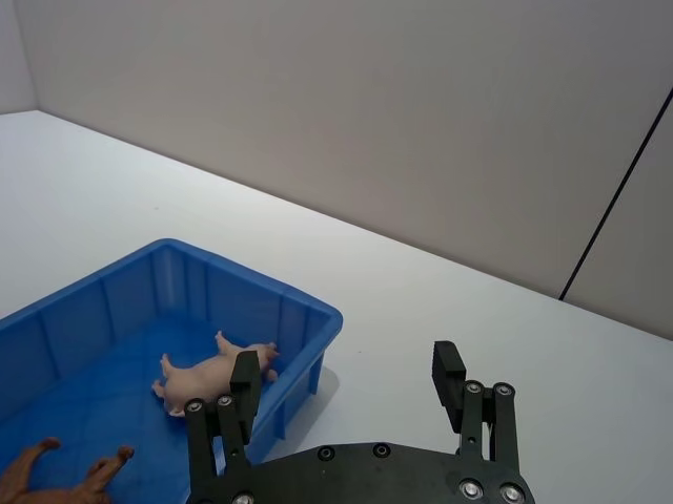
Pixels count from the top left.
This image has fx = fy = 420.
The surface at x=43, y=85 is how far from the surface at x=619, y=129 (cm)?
The real-world distance between the surface at x=619, y=129 and the surface at x=43, y=85 is approximately 91.6 cm.
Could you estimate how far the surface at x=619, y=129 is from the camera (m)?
The z-distance from the camera to the surface at x=619, y=129 is 0.405 m.
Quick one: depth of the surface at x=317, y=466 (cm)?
The surface at x=317, y=466 appears at a camera distance of 10.7 cm.
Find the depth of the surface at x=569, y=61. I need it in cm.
The surface at x=569, y=61 appears at a camera distance of 39.8 cm.
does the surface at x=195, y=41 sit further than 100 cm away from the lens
No
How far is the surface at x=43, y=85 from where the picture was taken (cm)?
Along the camera's viewing axis, the surface at x=43, y=85 is 76.1 cm out.
